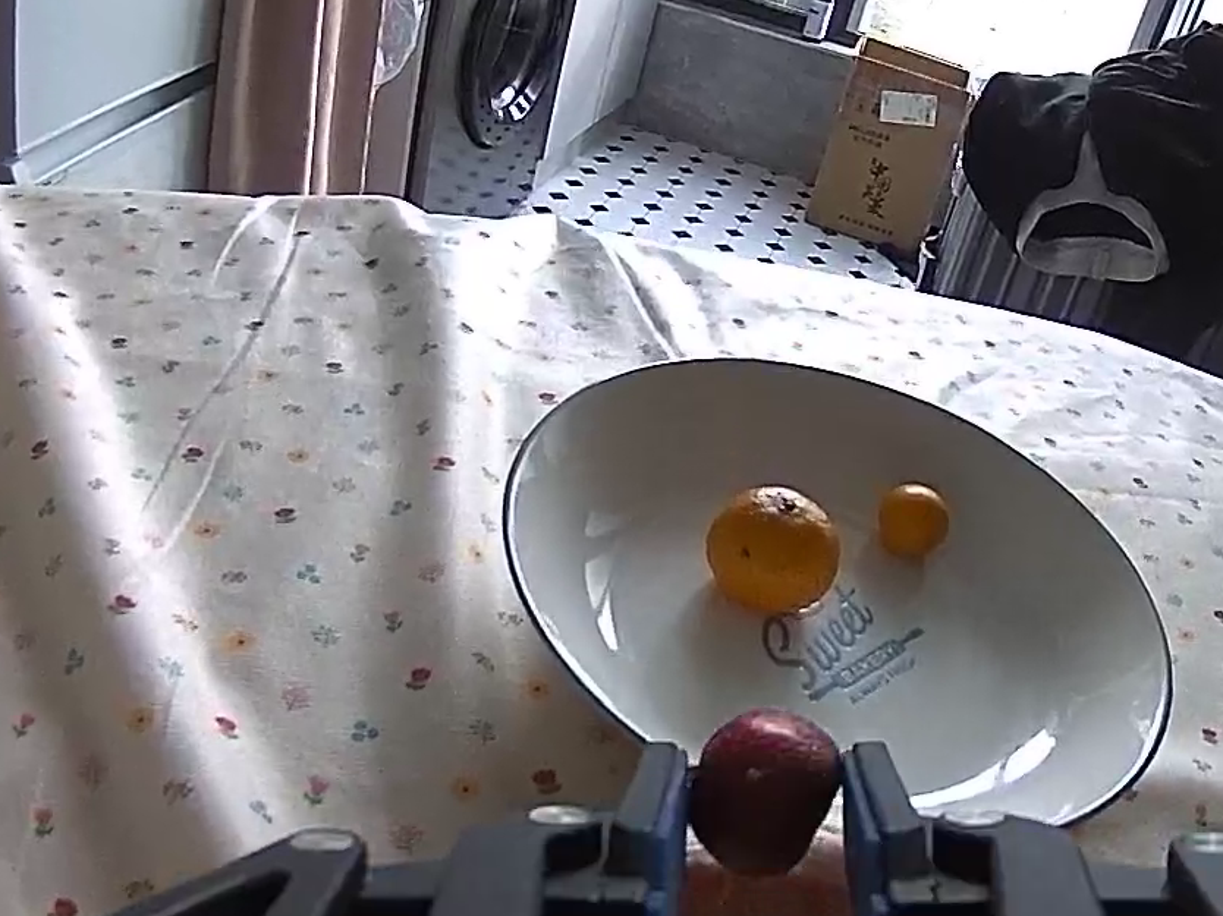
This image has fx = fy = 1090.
In a depth map where nearer surfaces are rendered brighter, which of the dark red fruit at (772, 771) or the small orange fruit at (772, 545) would appear brighter?
Answer: the dark red fruit
If this photo were rotated 180 degrees, which would then sit nearer the bottom edge, the dark red fruit at (772, 771) or the small orange fruit at (772, 545)?
Answer: the small orange fruit
